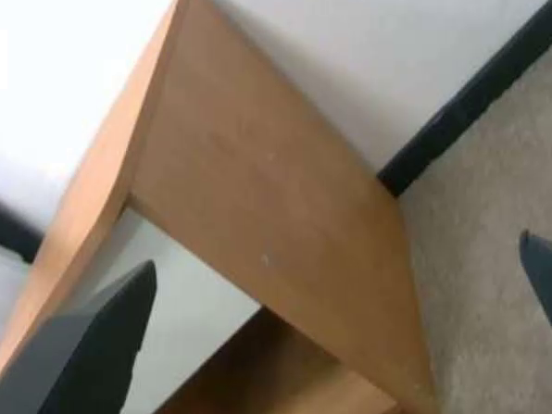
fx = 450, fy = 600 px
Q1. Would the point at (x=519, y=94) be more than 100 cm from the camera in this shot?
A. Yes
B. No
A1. B

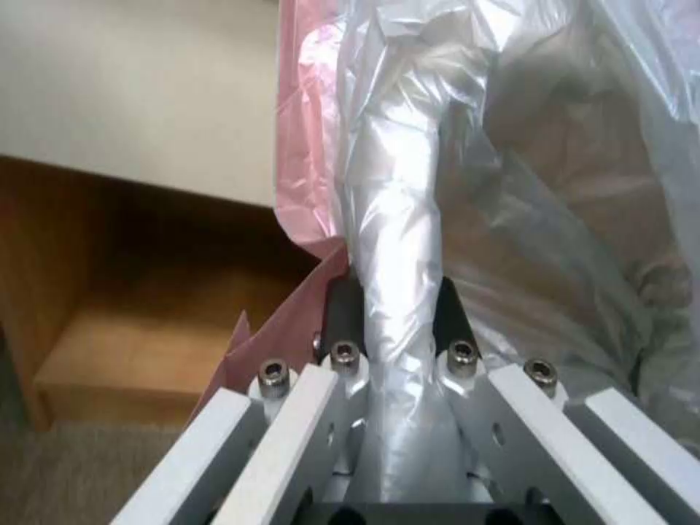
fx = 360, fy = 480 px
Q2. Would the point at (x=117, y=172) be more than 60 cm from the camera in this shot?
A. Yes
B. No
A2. B

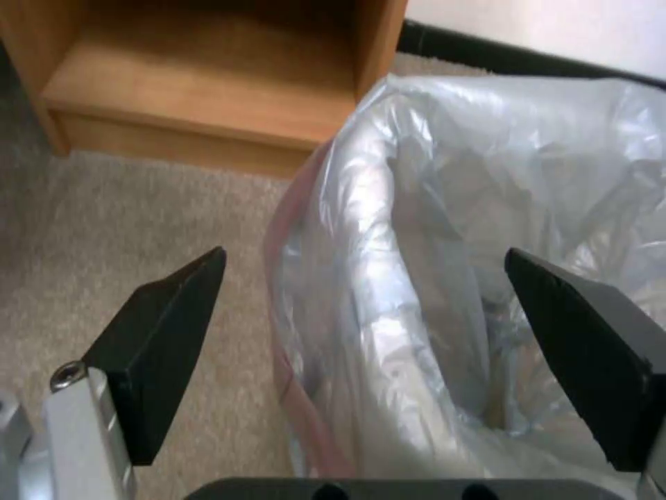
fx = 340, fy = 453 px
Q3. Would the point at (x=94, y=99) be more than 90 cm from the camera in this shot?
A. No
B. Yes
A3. A

